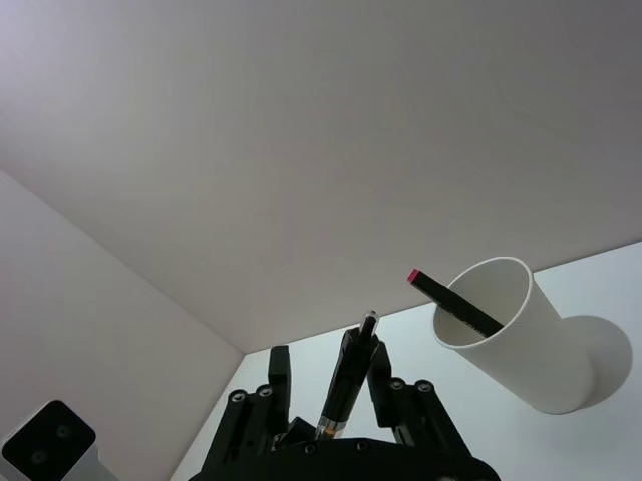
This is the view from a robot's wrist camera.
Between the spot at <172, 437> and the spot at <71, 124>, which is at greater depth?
the spot at <172, 437>
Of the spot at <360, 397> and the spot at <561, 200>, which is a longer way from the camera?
the spot at <360, 397>
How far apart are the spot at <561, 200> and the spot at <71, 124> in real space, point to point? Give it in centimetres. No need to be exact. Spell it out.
sixty-four centimetres
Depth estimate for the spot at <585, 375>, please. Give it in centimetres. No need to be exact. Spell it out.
thirty-one centimetres
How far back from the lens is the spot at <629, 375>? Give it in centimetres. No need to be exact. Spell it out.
thirty centimetres
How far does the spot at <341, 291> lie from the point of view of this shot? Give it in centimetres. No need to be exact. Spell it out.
sixty-three centimetres
